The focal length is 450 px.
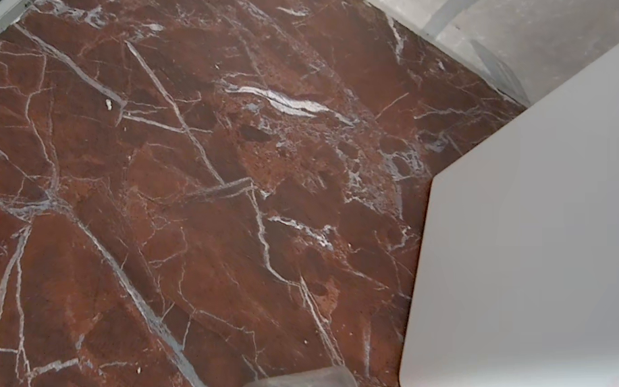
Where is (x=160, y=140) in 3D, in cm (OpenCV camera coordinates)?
(-11.4, -3.8, 33.2)

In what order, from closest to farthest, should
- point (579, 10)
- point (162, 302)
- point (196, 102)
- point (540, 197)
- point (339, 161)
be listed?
point (162, 302), point (540, 197), point (196, 102), point (339, 161), point (579, 10)

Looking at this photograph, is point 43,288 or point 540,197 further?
point 540,197

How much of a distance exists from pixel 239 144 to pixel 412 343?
0.19 meters

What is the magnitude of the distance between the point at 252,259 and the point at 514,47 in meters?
0.41

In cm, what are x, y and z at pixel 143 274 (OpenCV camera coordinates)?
(-11.0, 5.1, 28.7)

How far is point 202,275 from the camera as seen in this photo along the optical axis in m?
0.31

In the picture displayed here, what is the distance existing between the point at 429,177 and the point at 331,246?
0.13 m

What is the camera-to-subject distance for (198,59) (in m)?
0.38

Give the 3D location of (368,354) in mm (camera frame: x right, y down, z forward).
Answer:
(37, 108, 352)

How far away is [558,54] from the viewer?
0.57m

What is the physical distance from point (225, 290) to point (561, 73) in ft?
1.54

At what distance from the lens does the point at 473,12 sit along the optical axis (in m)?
0.56

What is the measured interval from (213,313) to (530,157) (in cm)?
23.9

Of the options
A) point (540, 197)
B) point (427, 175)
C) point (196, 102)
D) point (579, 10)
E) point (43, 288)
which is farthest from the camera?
point (579, 10)

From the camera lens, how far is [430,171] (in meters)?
0.46

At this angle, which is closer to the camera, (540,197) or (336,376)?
(336,376)

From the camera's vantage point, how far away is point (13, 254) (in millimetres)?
249

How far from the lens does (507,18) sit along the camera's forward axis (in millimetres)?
556

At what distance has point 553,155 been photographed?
1.117 ft

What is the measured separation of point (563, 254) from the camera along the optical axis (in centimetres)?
30.0

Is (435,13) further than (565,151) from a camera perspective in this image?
Yes

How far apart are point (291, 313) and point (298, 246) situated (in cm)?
4.8
